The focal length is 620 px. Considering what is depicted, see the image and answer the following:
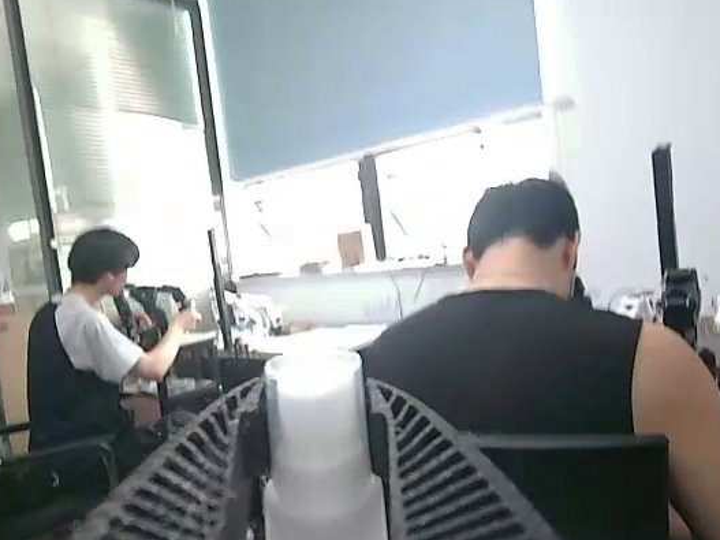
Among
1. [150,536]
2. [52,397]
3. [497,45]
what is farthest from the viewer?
[497,45]

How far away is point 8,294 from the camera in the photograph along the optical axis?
111.57 inches

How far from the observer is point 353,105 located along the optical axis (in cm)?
283.3

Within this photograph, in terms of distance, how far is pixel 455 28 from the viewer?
2.48m

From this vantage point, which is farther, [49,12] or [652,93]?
[49,12]

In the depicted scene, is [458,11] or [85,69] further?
[85,69]

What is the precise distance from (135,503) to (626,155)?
236.9cm

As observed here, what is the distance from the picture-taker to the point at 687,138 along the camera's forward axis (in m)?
2.09

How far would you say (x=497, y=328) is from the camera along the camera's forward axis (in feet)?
2.40

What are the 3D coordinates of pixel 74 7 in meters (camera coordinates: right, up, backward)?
(-1.434, 1.317, -3.135)

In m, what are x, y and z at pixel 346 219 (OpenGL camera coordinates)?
(-0.067, 0.247, -3.029)

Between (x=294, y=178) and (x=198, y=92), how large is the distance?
84.4 cm

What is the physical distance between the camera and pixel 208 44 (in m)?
3.41

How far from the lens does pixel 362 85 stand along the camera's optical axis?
2784 mm

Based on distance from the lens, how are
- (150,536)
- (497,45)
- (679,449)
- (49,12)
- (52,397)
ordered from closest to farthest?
(150,536)
(679,449)
(52,397)
(497,45)
(49,12)

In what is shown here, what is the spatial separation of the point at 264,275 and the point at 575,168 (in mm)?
1768

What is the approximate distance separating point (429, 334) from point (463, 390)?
0.275 feet

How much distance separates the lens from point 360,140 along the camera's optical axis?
9.311 ft

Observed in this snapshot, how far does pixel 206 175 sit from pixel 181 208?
0.25 metres

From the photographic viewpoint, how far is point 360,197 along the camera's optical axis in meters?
2.96

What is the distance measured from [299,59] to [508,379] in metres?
2.58

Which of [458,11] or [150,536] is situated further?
[458,11]

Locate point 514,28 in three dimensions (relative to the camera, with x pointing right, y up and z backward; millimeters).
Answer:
(571, 895, -2337)
